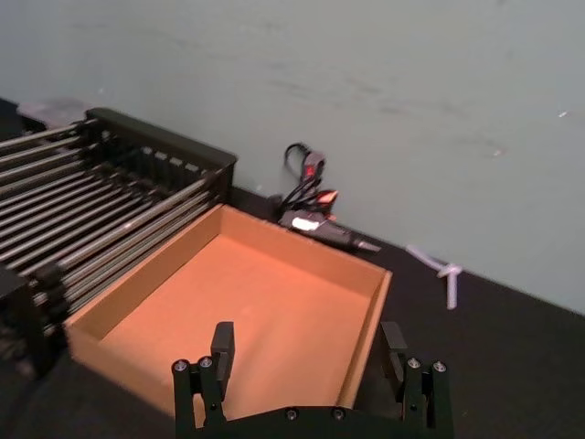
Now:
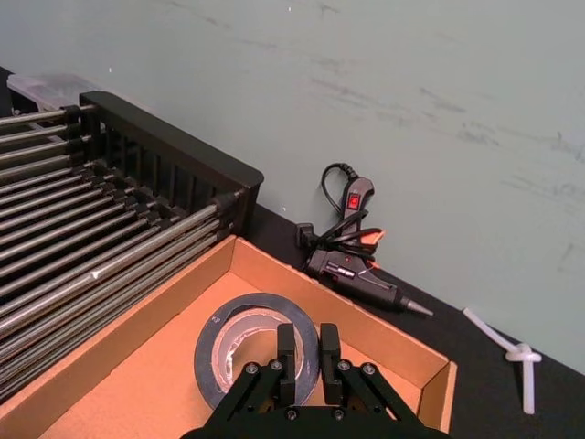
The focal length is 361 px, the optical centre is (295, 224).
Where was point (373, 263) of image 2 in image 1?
[331, 216]
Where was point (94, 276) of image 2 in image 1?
[126, 227]
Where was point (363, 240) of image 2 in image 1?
[320, 199]
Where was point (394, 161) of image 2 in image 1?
[337, 136]
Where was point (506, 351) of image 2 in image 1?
[438, 271]
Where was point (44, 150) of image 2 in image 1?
[59, 159]
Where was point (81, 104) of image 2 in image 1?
[87, 119]
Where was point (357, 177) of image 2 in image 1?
[312, 151]
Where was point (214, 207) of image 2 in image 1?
[201, 181]
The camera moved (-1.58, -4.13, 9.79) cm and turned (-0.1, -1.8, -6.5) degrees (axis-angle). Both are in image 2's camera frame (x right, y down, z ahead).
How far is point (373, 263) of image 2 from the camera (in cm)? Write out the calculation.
In image 1: (331, 216)
Lens distortion: small
Without the rotation = (331, 216) rotated by (0.1, 1.8, 6.5) degrees = (343, 220)
Parallax in y = 220 − 263 = -43 px
Pixels from centre = 220 − 224 = -4 px
Depth = (focal length × move down − pixels from centre × move ahead) ÷ parallax = (361 × (-4.13) − (-4) × 9.79) ÷ (-43) = (-1490.93 − (-39.16)) ÷ (-43) = -1451.77 ÷ (-43) = 33.8 cm
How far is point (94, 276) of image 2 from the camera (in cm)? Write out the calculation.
In image 1: (126, 227)
Lens distortion: small
Without the rotation = (126, 227) rotated by (0.1, 1.8, 6.5) degrees = (140, 208)
Parallax in y = 208 − 276 = -68 px
Pixels from centre = 208 − 224 = -16 px
Depth = (focal length × move down − pixels from centre × move ahead) ÷ parallax = (361 × (-4.13) − (-16) × 9.79) ÷ (-68) = (-1490.93 − (-156.64)) ÷ (-68) = -1334.29 ÷ (-68) = 19.6 cm
